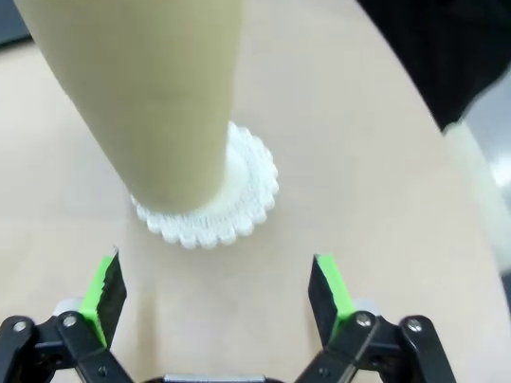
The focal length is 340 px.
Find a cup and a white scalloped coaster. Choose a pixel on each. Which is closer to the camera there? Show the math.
Cup: pixel (130, 10), depth ≈ 8.1 cm
White scalloped coaster: pixel (240, 207), depth ≈ 21.4 cm
Compare the depths: 8.1 < 21.4
Closer: cup
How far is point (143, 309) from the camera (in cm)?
18.2
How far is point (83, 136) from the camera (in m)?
0.255
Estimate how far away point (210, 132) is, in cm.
15.1
